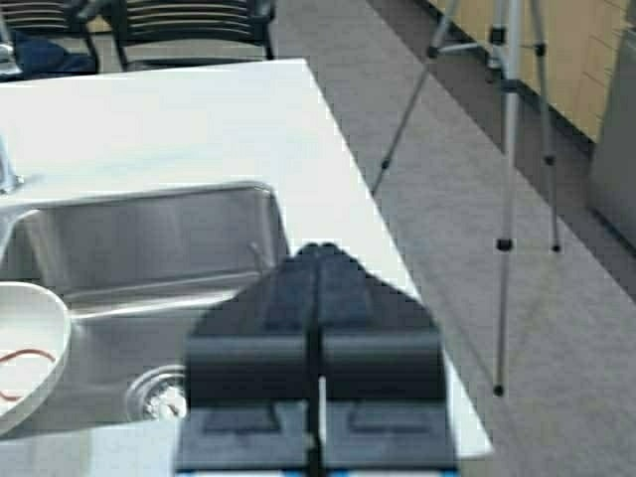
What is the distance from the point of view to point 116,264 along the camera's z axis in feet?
2.964

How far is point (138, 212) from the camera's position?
0.867 metres

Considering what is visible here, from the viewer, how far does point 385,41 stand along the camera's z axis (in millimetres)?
3654

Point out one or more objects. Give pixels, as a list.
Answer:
- pan (25,349)

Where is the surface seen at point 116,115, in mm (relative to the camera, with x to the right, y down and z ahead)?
(-379, -179, 1054)

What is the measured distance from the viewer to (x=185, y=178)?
0.885 metres

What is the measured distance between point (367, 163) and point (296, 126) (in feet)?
4.948

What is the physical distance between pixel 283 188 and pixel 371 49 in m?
2.851

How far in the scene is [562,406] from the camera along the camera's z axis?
4.924 feet

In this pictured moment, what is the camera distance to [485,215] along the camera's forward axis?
2.162 m

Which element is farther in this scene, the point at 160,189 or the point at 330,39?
the point at 330,39

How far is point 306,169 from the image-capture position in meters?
0.898

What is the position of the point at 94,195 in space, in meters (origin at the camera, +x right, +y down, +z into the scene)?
(-0.337, -0.038, 0.856)

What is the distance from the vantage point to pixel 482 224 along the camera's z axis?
6.961ft

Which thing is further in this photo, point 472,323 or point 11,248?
point 472,323

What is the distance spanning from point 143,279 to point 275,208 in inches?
9.42

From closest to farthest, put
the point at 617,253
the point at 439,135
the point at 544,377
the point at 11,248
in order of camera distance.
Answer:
the point at 11,248, the point at 544,377, the point at 617,253, the point at 439,135

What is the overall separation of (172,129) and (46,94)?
296 millimetres
